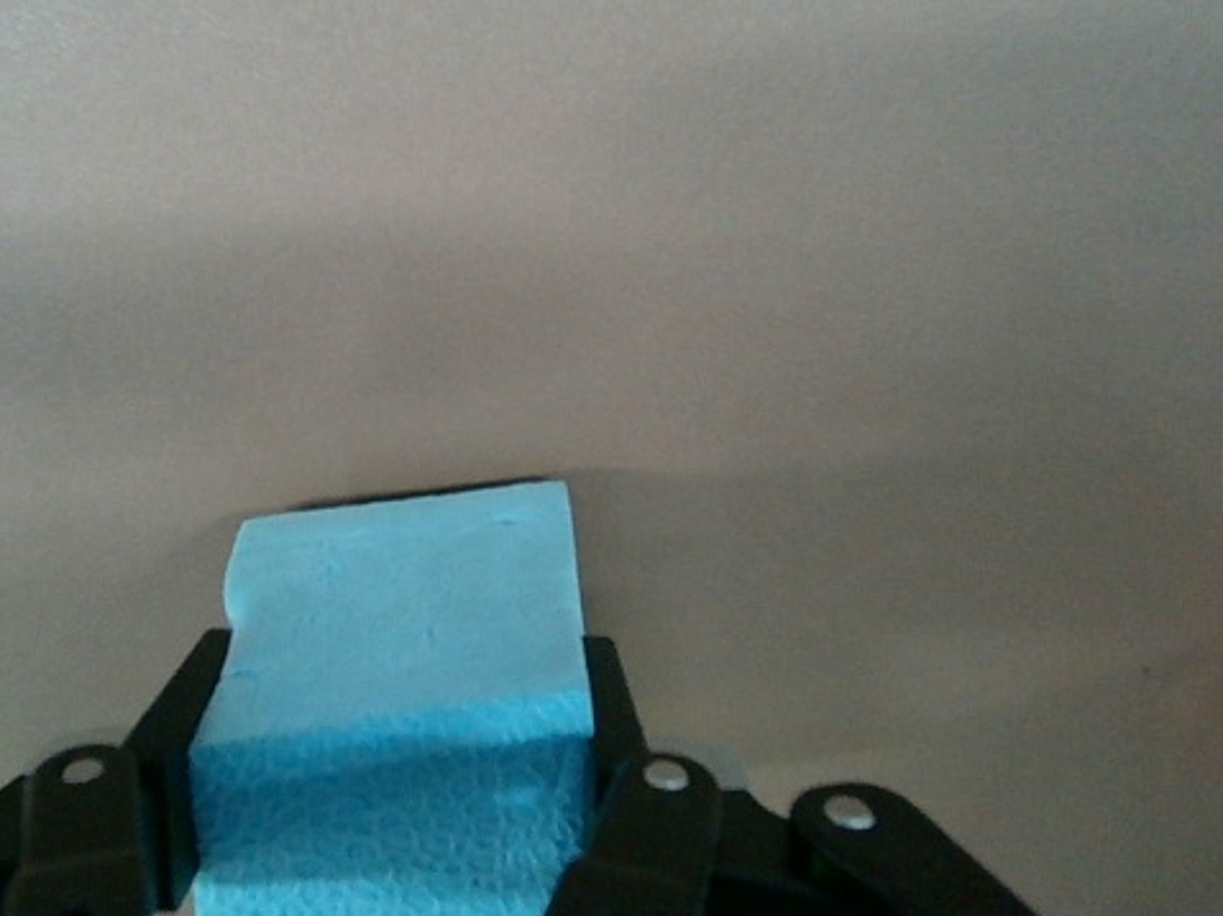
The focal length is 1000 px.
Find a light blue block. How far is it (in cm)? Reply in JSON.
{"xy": [390, 750], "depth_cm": 12.2}
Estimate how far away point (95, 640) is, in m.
0.19
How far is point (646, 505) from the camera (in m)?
0.18
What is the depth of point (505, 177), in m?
0.16
